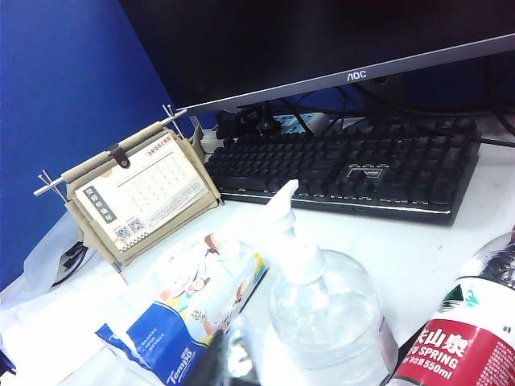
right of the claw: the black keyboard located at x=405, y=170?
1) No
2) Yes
2)
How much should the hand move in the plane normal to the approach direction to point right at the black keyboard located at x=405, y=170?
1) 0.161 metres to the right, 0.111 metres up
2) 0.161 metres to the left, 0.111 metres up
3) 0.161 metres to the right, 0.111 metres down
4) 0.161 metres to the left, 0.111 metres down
3)
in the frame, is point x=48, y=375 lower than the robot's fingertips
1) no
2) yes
2)
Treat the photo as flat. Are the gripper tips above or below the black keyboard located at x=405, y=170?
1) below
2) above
1)
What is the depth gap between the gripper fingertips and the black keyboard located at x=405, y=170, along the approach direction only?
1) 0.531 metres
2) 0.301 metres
2)
